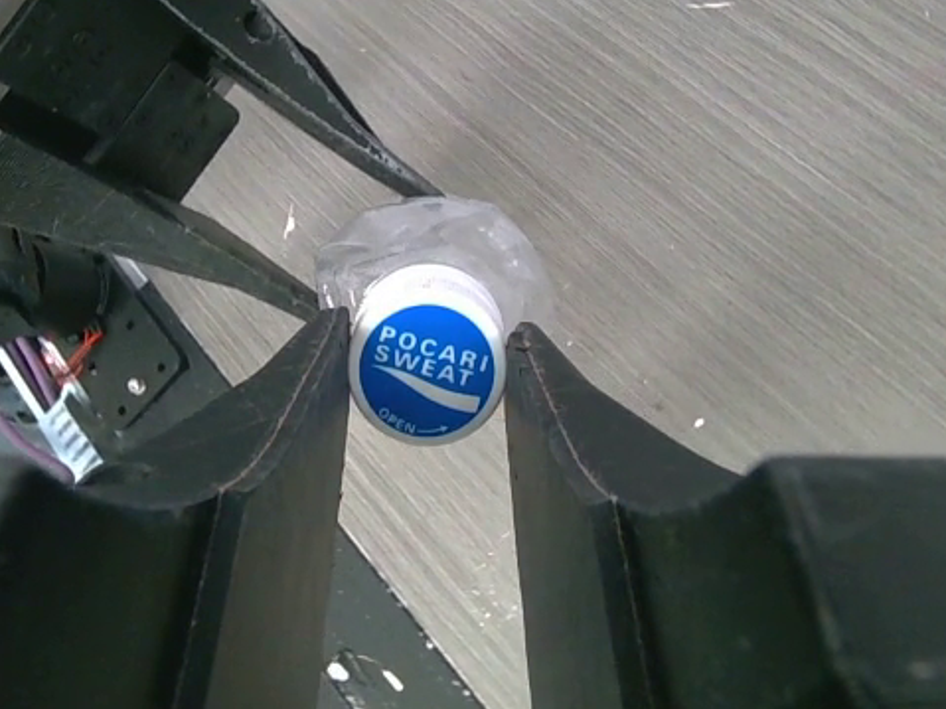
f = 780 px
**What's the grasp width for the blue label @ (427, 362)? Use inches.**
0.9 inches

